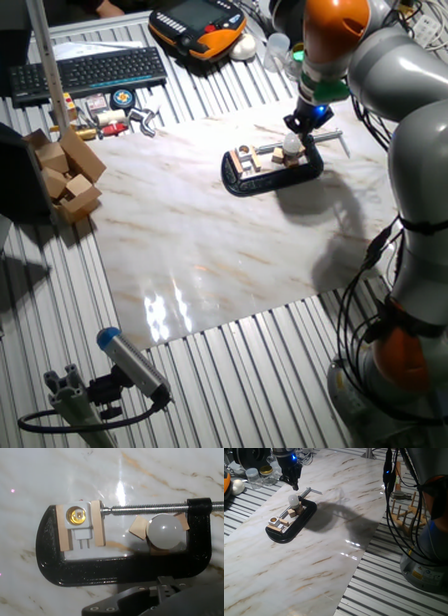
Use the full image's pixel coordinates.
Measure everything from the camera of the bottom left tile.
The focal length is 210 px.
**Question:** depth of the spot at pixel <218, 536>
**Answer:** Approximately 36.4 cm.

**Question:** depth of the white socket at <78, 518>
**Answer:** Approximately 34.1 cm.

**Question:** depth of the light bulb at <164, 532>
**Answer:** Approximately 27.9 cm.

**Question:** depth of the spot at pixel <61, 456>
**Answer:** Approximately 36.9 cm.

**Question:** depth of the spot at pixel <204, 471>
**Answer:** Approximately 35.8 cm.

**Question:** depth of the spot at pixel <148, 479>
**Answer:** Approximately 36.3 cm.

